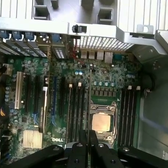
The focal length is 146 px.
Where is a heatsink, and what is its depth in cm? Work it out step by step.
Pixel: (32, 139)
Opposite edges: (22, 139), (42, 139)
Apparent size = 42 − 22 = 20 px
Actual size ≈ 4.4 cm
Distance from the camera = focal length × actual size / apparent size = 146 × 4.4 / 20 = 32.1 cm
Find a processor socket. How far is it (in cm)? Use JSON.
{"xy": [102, 122], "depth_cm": 34.1}
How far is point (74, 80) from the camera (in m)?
0.345
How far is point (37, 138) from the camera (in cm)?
33.9
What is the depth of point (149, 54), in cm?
24.2
